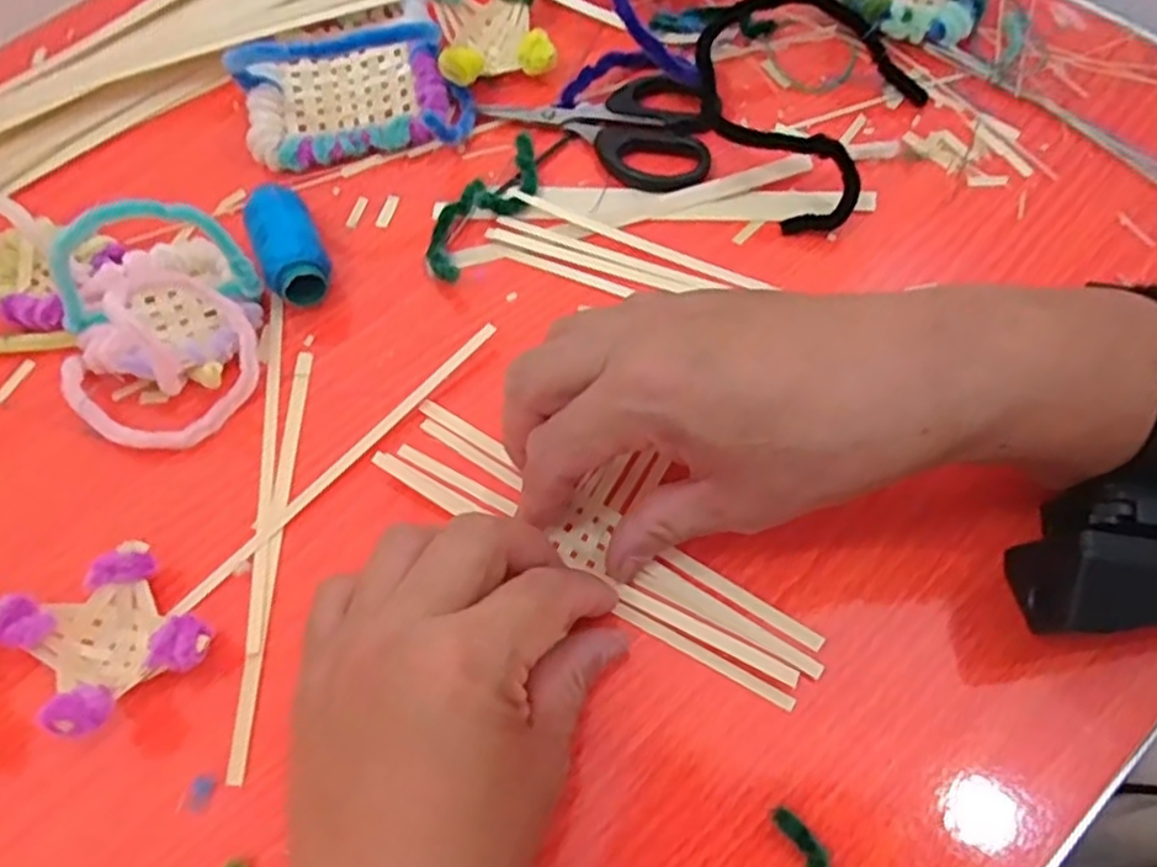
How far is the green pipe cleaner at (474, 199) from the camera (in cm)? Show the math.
Endpoints: (535, 154), (427, 269)
Real span ≈ 6.9 cm
Span in the image = sqrt((535 - 427)^2 + (269 - 154)^2) = 158 px
Focal length ≈ 800 px
Depth = focal length * real span / span in the image = 800 * 6.9 / 158 = 34.9 cm
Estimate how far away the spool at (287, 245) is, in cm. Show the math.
Endpoints: (263, 185), (312, 306)
Real span ≈ 5.5 cm
Span in the image = sqrt((312 - 263)^2 + (306 - 185)^2) = 131 px
Depth = focal length * real span / span in the image = 800 * 5.5 / 131 = 33.6 cm
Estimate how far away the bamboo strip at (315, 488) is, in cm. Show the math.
Endpoints: (179, 616), (491, 324)
Real span ≈ 16.3 cm
Span in the image = sqrt((491 - 179)^2 + (616 - 324)^2) = 427 px
Depth = focal length * real span / span in the image = 800 * 16.3 / 427 = 30.5 cm
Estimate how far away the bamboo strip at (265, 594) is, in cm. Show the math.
Endpoints: (300, 350), (230, 786)
Real span ≈ 16.3 cm
Span in the image = sqrt((300 - 230)^2 + (786 - 350)^2) = 442 px
Depth = focal length * real span / span in the image = 800 * 16.3 / 442 = 29.5 cm
